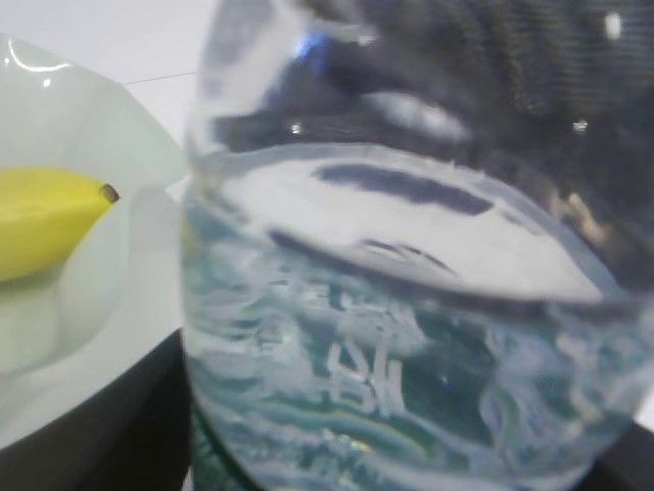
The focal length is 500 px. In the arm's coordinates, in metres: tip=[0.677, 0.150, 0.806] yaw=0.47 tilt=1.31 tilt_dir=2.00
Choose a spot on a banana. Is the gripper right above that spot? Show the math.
Banana: at (51, 205)
Going straight down, the gripper lands at: (313, 456)
Gap right in the picture ≈ -0.088 m
Gap up in the picture ≈ 0.052 m
Picture right, in the arm's axes = (cos(yaw), sin(yaw)) = (cos(0.47), sin(0.47)) = (0.892, 0.453)
Picture up, in the arm's axes = (-sin(yaw), cos(yaw)) = (-0.453, 0.892)
Move = gap right · picture right + gap up · picture up = -0.088 · (0.892, 0.453) + 0.052 · (-0.453, 0.892) = (-0.102, 0.007) m
Target = tip + move = (0.677, 0.150) + (-0.102, 0.007) = (0.575, 0.157) m
Length of the move = √((-0.102)² + 0.007²) = 0.102 m
Lined up (within 0.02 m)? 0.102 ≥ 0.02, so no
